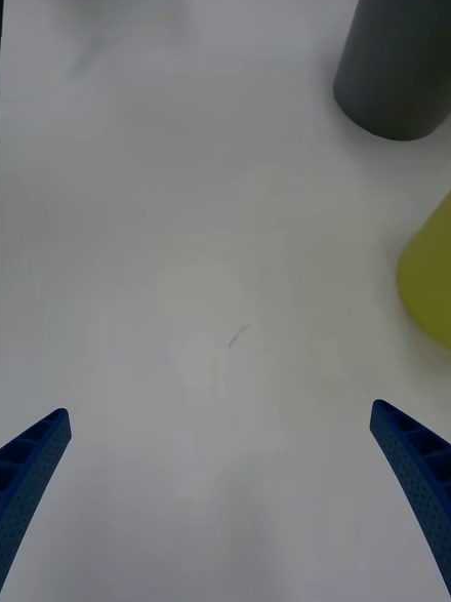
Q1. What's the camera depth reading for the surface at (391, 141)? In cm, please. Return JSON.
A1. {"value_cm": 51.8}

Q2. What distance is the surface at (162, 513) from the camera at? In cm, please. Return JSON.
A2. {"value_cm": 31.1}

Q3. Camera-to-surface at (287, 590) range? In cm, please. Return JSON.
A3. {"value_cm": 30.9}

